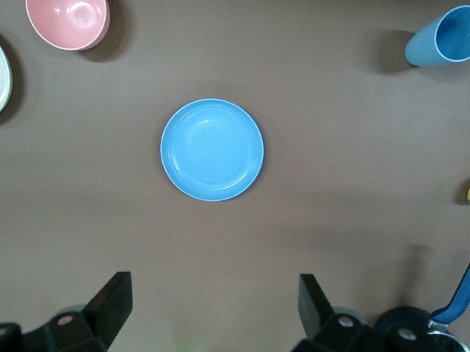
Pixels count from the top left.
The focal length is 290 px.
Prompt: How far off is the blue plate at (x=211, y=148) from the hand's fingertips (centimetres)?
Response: 41.7

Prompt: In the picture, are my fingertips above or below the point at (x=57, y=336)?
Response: above

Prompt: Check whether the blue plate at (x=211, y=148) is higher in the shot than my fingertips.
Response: yes

